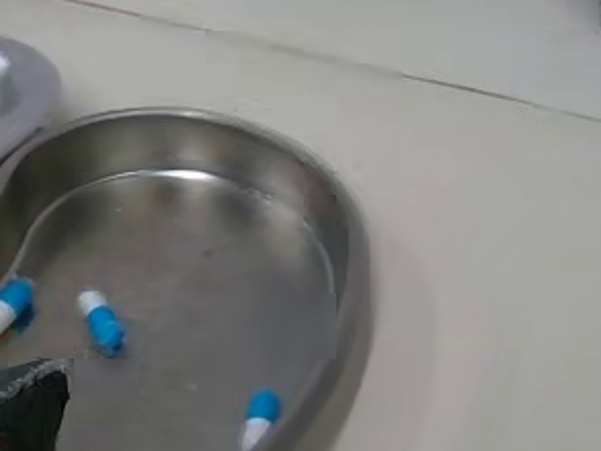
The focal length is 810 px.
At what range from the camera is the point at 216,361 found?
0.21m

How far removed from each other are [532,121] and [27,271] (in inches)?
7.86

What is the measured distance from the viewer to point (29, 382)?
3.36 inches

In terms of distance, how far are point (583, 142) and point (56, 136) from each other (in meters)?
0.19

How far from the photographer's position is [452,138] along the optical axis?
12.03 inches

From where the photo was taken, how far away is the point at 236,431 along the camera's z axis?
188 mm

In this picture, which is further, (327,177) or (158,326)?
(327,177)

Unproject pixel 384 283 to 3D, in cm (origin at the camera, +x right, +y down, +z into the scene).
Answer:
(2.4, 1.7, 23.4)

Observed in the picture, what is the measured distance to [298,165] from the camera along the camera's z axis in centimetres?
25.2

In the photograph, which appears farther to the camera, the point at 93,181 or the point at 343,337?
the point at 93,181

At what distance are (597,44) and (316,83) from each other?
0.14m

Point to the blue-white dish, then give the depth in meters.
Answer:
(312, 203), 0.244 meters

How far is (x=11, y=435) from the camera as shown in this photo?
0.259 feet

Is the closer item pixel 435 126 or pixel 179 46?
pixel 435 126

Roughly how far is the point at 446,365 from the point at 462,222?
66 millimetres

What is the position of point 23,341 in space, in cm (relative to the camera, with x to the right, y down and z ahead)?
(-7.4, 3.1, 20.9)

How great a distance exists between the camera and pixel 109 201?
0.840ft

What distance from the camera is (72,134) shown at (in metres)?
0.26
